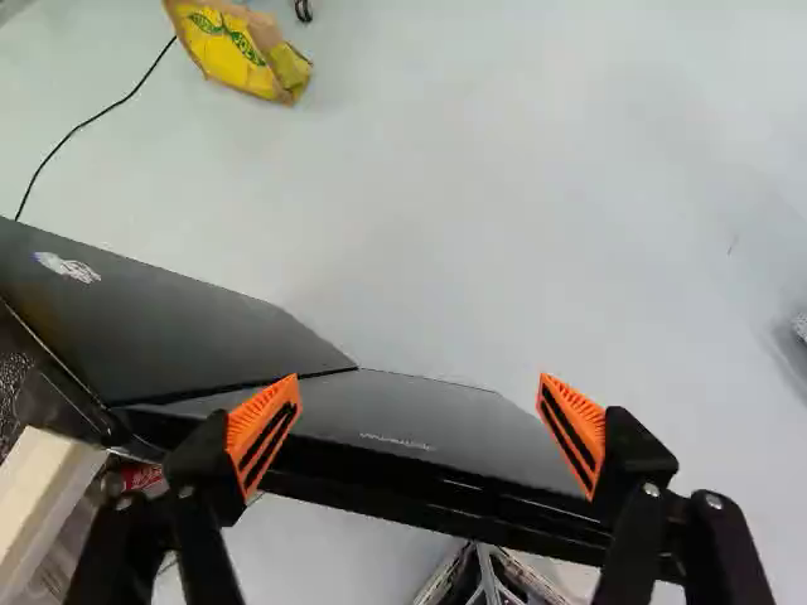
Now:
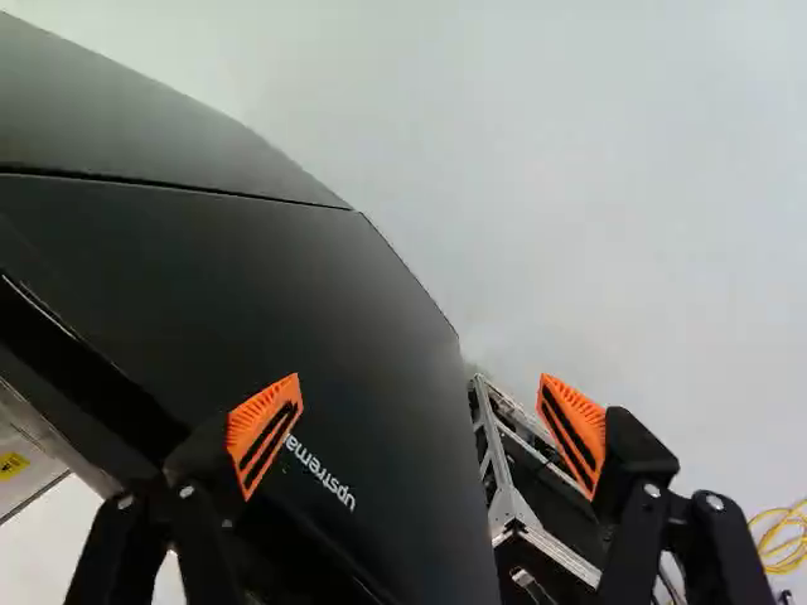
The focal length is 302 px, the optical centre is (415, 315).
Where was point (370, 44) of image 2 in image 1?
[374, 255]
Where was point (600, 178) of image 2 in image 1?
[556, 336]
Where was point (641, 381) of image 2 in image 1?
hidden
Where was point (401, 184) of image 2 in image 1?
[397, 345]
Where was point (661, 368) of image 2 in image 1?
hidden
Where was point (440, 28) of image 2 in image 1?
[423, 244]
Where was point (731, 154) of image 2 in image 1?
[657, 312]
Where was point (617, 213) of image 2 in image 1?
[577, 362]
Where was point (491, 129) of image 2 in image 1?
[464, 304]
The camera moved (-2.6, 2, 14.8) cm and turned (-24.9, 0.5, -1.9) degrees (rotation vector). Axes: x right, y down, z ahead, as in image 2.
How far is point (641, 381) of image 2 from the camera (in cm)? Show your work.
Same point in image 1: hidden, so can't triangulate
Depth by eye ≈ 93.1 cm
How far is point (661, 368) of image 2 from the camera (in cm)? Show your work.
Same point in image 1: hidden, so can't triangulate
Depth by eye ≈ 91.3 cm
